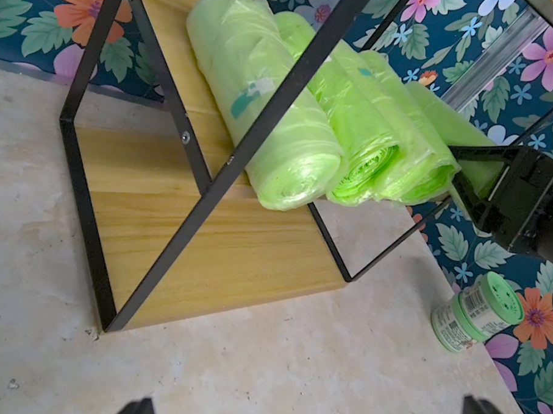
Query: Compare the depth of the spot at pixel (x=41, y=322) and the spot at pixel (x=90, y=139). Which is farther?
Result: the spot at pixel (x=90, y=139)
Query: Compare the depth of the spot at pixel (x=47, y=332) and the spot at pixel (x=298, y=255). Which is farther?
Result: the spot at pixel (x=298, y=255)
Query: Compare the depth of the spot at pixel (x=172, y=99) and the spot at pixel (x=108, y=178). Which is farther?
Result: the spot at pixel (x=108, y=178)
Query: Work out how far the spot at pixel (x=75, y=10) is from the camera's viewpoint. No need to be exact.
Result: ~17 inches
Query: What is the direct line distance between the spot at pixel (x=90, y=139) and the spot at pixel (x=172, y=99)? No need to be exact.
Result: ~8 inches
